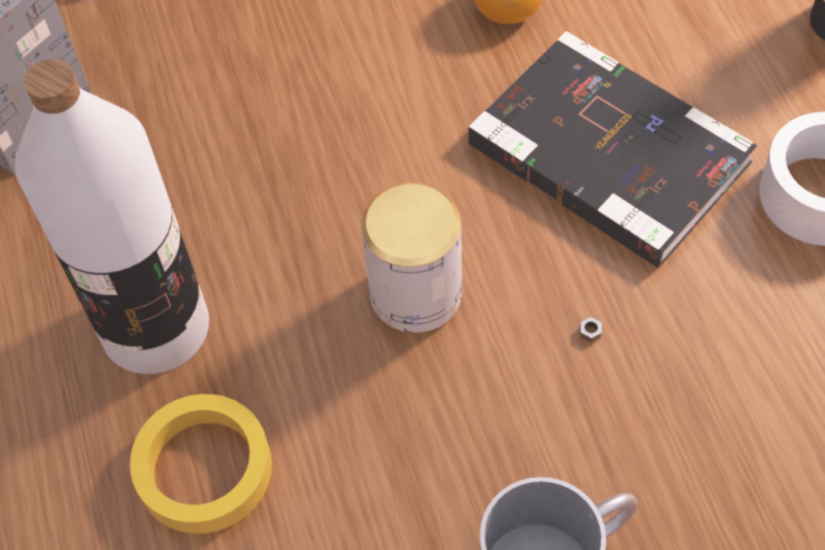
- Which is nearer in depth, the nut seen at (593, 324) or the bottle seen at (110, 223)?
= bottle
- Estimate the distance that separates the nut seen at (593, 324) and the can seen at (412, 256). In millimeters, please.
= 174
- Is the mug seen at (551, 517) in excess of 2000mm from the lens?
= no
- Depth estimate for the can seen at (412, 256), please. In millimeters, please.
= 966
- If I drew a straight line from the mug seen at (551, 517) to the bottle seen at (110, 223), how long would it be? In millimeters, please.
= 372
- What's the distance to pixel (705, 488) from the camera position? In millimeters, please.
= 982
